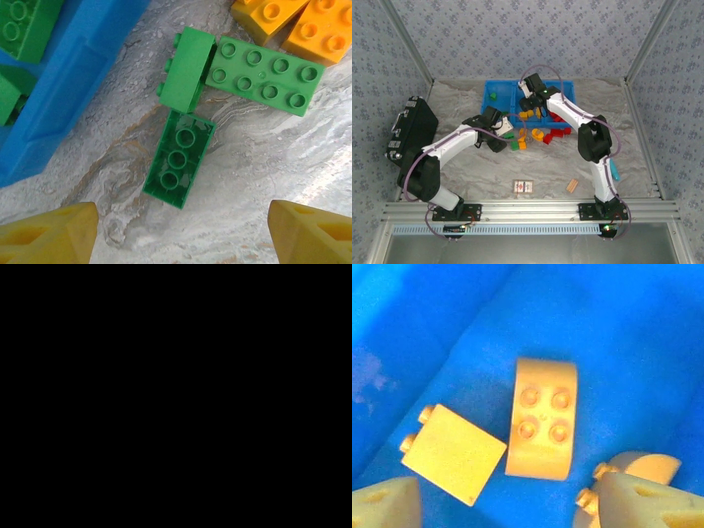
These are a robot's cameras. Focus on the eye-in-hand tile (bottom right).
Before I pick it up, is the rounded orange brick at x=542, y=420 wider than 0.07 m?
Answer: no
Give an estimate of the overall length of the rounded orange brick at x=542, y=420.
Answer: 0.060 m
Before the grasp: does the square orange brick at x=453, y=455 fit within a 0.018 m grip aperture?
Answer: no
